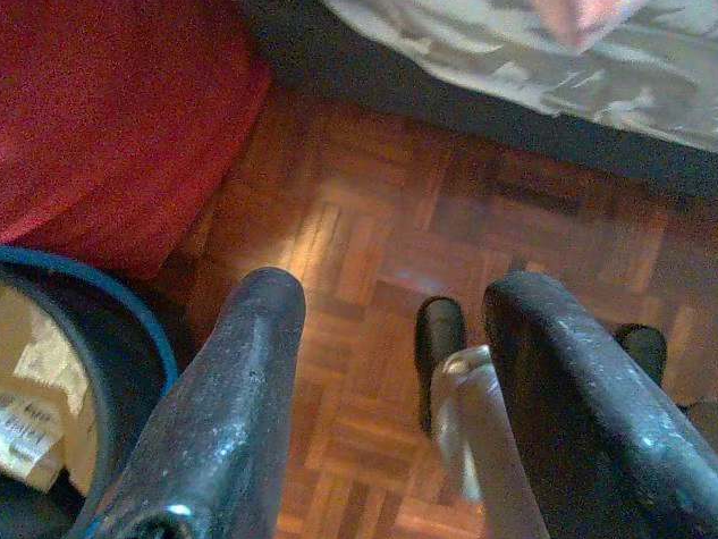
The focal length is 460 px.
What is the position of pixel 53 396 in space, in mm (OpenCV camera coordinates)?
(-360, 150, 534)

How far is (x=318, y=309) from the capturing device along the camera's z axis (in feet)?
2.152

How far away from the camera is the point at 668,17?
293 mm

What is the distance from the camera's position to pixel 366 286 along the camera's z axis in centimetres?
65.6

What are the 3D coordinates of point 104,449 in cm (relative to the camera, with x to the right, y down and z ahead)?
(-20.5, 14.6, 36.6)

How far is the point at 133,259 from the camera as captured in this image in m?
0.556

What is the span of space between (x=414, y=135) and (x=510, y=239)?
0.666ft

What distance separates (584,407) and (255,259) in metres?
0.620

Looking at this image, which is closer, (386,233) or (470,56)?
(470,56)

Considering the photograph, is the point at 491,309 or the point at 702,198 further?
the point at 702,198

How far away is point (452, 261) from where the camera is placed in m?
0.652

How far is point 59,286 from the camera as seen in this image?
0.399 m

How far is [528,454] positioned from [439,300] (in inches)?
22.41

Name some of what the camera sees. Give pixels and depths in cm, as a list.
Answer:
- blue-rimmed bin (64, 372): 50.8 cm

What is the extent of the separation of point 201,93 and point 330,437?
482mm

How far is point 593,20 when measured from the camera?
240mm

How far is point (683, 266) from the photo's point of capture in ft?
2.111

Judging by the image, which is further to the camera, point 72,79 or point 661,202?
point 661,202
